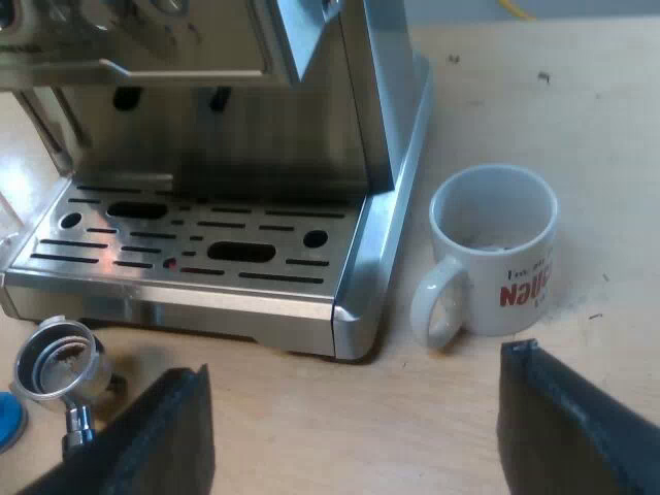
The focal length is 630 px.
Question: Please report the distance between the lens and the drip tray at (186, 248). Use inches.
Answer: 19.6 inches.

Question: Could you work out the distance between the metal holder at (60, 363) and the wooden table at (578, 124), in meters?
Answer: 0.484 meters.

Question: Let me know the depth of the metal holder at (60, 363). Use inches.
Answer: 18.1 inches.

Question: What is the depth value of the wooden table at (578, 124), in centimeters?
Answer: 58.6 centimeters.

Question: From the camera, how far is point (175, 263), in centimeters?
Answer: 48.9 centimeters.

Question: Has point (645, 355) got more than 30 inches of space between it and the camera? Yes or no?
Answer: No.

